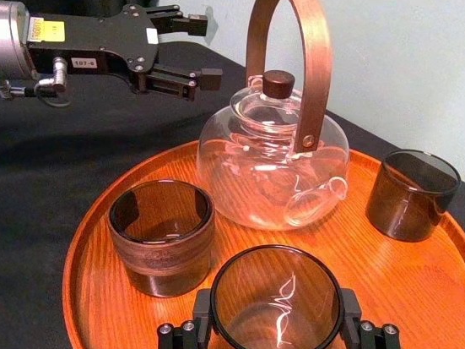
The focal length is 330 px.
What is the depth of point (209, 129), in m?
0.291
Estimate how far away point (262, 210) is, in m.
0.272
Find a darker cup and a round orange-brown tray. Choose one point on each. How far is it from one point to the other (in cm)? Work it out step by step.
Darker cup: pixel (401, 220), depth ≈ 29.0 cm
Round orange-brown tray: pixel (427, 287), depth ≈ 26.1 cm
Offset across the image ≈ 5.3 cm
Depth offset = 29.0 - 26.1 = 2.9 cm
Straight-line distance = sqrt(offset across the image^2 + depth offset^2) = sqrt(5.3^2 + 2.9^2) = 6.0 cm
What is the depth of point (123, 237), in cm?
20.3
